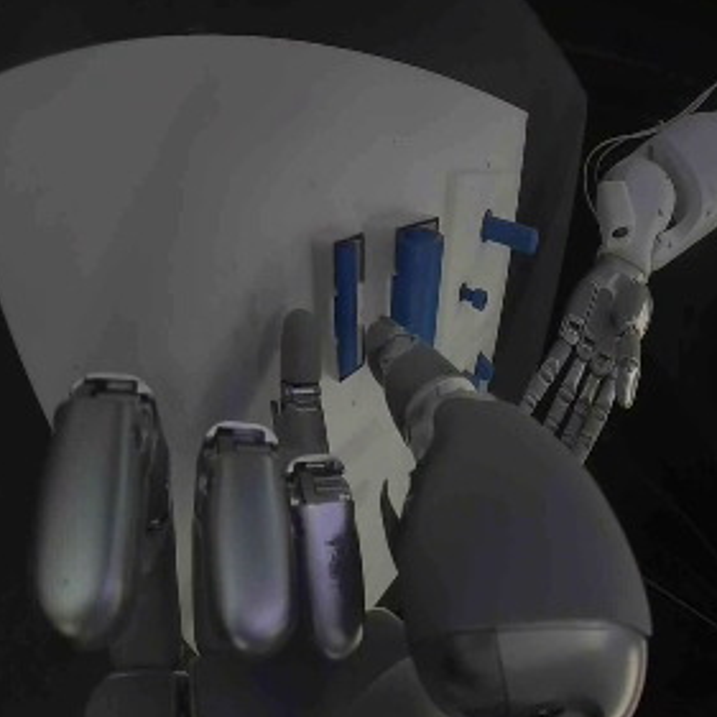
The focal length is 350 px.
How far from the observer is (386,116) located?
0.535 feet

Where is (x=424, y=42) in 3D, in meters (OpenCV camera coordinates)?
(0.037, -0.149, 0.169)

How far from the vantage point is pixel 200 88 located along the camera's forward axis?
0.315 ft

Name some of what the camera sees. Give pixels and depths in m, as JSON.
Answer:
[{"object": "plate", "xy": [350, 302], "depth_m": 0.156}]

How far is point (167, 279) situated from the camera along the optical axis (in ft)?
0.344

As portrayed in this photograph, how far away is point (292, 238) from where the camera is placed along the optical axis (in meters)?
0.141

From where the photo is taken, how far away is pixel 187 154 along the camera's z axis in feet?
0.326

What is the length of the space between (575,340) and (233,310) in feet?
1.186

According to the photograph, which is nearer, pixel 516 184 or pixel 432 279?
pixel 432 279

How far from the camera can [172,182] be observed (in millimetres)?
98

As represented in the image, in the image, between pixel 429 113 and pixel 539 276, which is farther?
pixel 539 276

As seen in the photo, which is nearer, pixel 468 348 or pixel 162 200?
pixel 162 200

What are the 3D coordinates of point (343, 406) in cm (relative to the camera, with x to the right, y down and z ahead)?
(-0.9, 2.2, 19.9)

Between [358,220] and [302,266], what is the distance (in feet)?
0.126

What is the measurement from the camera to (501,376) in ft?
1.521

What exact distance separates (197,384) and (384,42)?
0.156m

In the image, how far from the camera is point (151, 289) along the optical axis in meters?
0.101

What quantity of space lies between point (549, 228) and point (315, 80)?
1.607 feet
